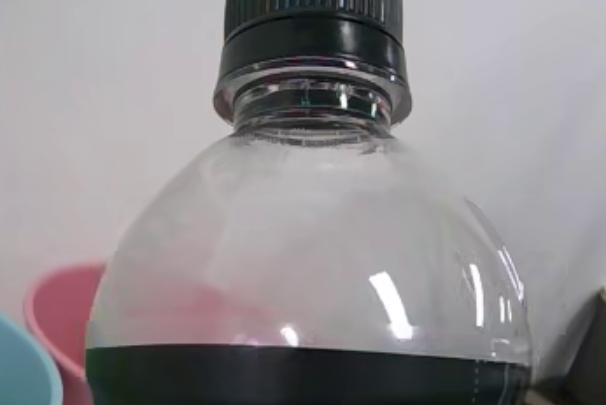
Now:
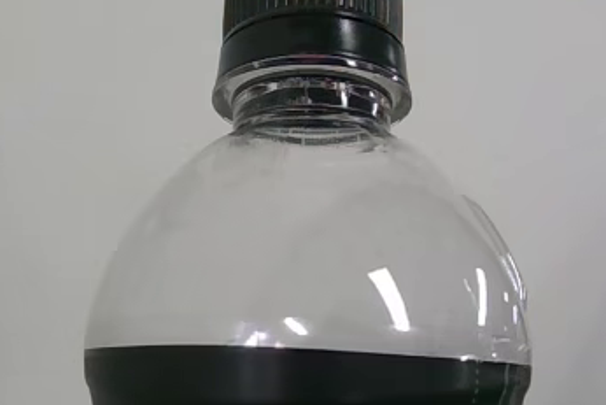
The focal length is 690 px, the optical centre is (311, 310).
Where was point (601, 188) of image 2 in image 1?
[560, 1]
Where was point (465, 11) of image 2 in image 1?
out of view
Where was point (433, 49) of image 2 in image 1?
out of view
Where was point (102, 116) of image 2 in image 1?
out of view
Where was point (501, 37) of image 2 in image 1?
out of view
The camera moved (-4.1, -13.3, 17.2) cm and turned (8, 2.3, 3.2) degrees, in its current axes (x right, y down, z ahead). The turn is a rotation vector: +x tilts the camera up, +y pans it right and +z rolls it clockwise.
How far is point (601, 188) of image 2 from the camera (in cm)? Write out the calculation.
Same point in image 1: (560, 1)
Lens distortion: small
With the camera's turn undone = (560, 1) rotated by (-8, -2.3, -3.2) degrees = (504, 102)
Parallax in x = 504 − 601 = -97 px
Pixels from centre = 504 − 311 = 193 px
Depth = (focal length × move right − pixels from centre × move ahead) ÷ parallax = (690 × (-4.1) − 193 × 17.2) ÷ (-97) = (-2829 − 3319.6) ÷ (-97) = -6148.6 ÷ (-97) = 63.4 cm
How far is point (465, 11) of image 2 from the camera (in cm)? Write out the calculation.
Same point in image 1: out of view, so can't triangulate
Depth ≈ 42.8 cm
